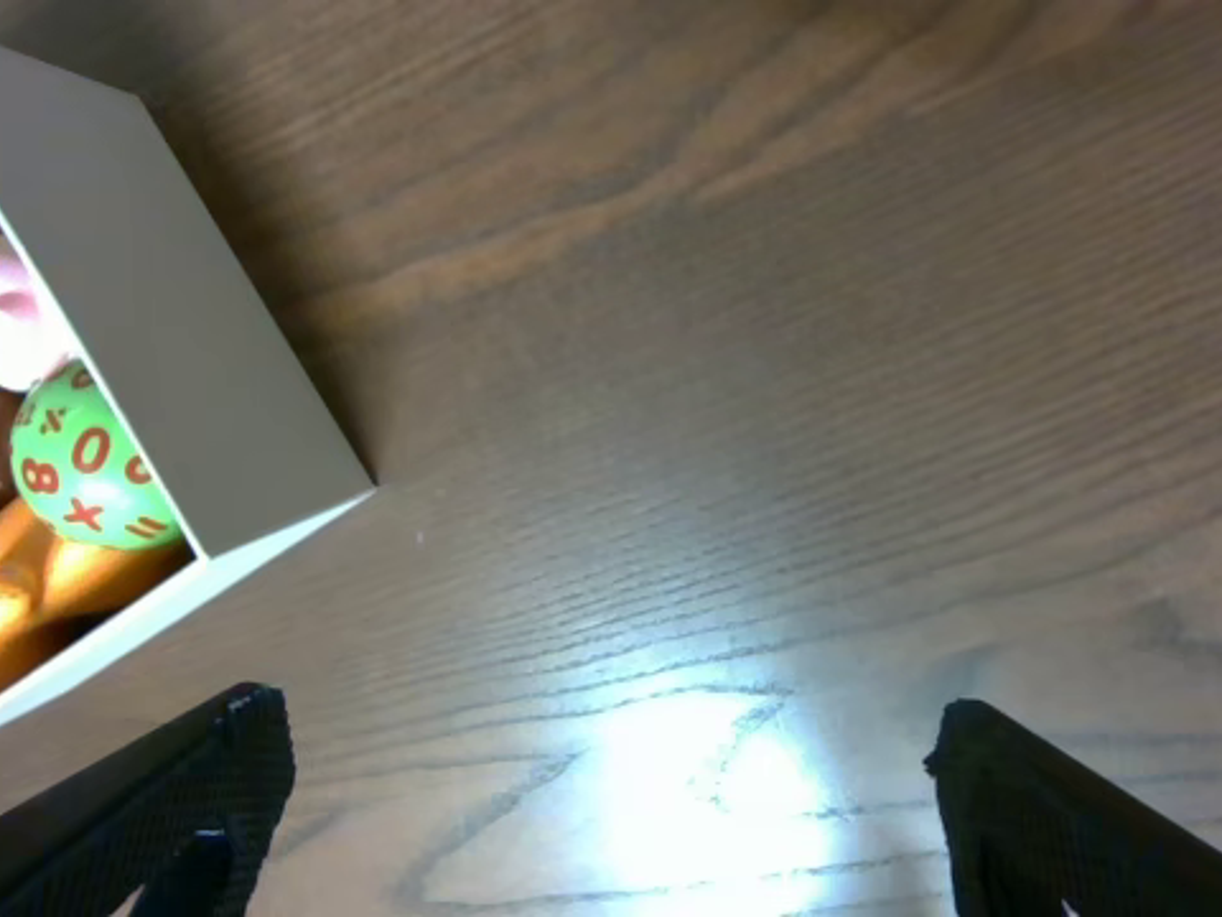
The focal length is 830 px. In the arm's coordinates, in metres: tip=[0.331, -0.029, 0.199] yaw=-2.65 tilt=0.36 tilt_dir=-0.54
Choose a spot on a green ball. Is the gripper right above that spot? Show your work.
Green ball: pixel (85, 482)
Spot straight below the gripper: (719, 483)
Gap right in the picture ~ -0.190 m
Gap up in the picture ~ 0.004 m
Picture right, in the arm's axes = (cos(yaw), sin(yaw)) = (cos(-2.65), sin(-2.65)) = (-0.882, -0.472)
Picture up, in the arm's axes = (-sin(yaw), cos(yaw)) = (0.472, -0.882)
Move = gap right * picture right + gap up * picture up = -0.190 * (-0.882, -0.472) + 0.004 * (0.472, -0.882) = (0.169, 0.086) m
New position = tip + move = (0.331, -0.029) + (0.169, 0.086) = (0.500, 0.057) m
Distance to move = sqrt(0.169**2 + 0.086**2) = 0.190 m
Lined up (within 0.02 m)? 0.190 >= 0.02, so no
